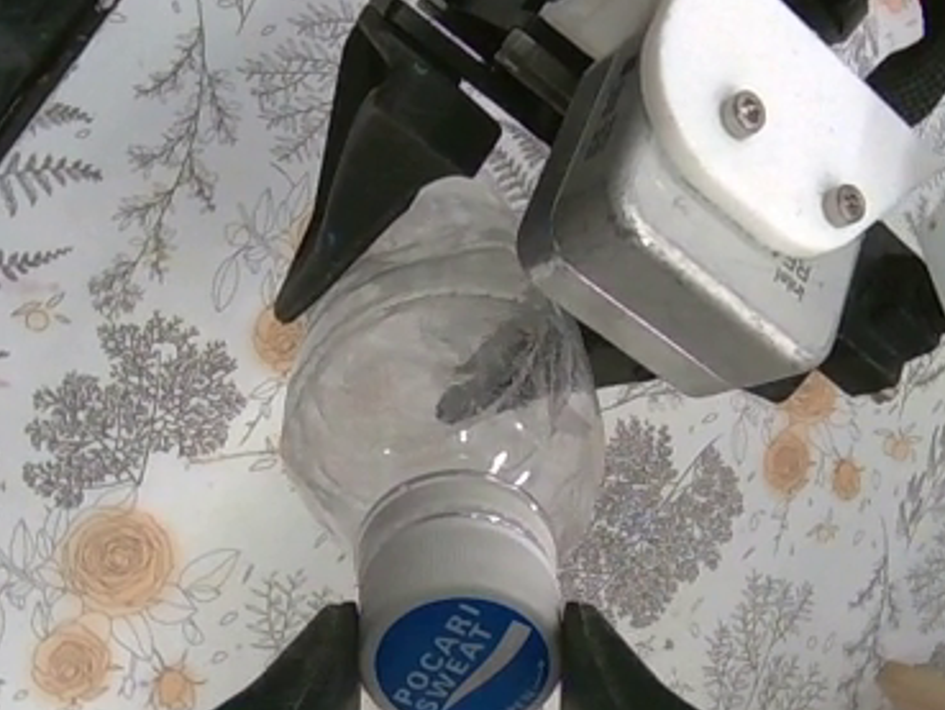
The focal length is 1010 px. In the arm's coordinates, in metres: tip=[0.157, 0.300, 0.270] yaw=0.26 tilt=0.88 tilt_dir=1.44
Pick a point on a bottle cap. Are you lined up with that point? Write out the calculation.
Bottle cap: pixel (457, 549)
Going straight down, the gripper lands at: (462, 627)
Offset right in the image ~ -0.004 m
Offset up in the image ~ 0.012 m
Image right, in the arm's axes = (cos(yaw), sin(yaw)) = (cos(0.26), sin(0.26)) = (0.966, 0.257)
Image up, in the arm's axes = (-sin(yaw), cos(yaw)) = (-0.257, 0.966)
Move = offset right * image right + offset up * image up = -0.004 * (0.966, 0.257) + 0.012 * (-0.257, 0.966) = (-0.007, 0.011) m
New position = tip + move = (0.157, 0.300) + (-0.007, 0.011) = (0.150, 0.311) m
Distance to move = sqrt((-0.007)**2 + 0.011**2) = 0.013 m
Lined up (within 0.02 m)? 0.013 < 0.02, so yes
